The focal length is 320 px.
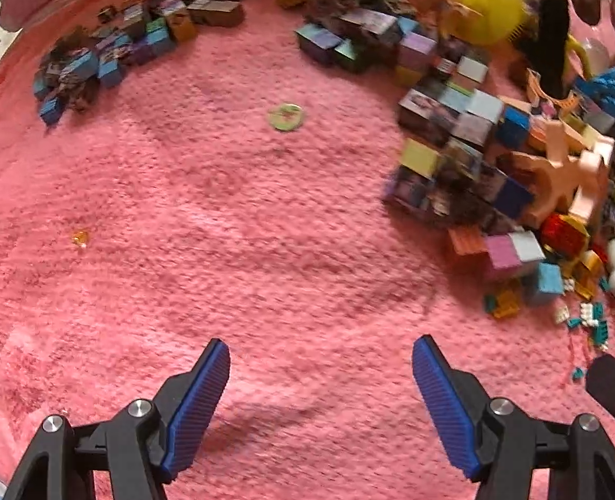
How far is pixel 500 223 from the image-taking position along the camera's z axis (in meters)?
0.17

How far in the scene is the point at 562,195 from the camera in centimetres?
17.6

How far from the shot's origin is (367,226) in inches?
7.63

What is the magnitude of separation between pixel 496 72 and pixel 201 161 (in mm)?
256

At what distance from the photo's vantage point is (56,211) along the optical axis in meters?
0.23

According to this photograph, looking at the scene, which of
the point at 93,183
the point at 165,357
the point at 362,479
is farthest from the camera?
the point at 93,183

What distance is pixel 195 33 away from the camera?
0.26m

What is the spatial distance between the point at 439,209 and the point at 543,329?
0.365 feet

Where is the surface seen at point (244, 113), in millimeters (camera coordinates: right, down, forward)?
(-48, -103, 227)

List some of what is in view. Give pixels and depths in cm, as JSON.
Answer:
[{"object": "tiny orange scrap", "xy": [79, 237], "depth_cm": 22.1}, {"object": "pink blanket", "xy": [275, 247], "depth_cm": 19.7}, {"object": "small round green disc", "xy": [285, 117], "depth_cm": 21.9}]

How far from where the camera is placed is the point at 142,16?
0.24 m

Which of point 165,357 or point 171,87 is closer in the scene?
point 165,357

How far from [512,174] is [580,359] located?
142mm

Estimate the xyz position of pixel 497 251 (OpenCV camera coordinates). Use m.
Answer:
(0.109, 0.000, 0.165)

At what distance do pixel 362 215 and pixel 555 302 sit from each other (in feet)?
0.49

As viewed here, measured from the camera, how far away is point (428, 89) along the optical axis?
0.19m

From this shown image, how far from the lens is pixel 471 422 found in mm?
66
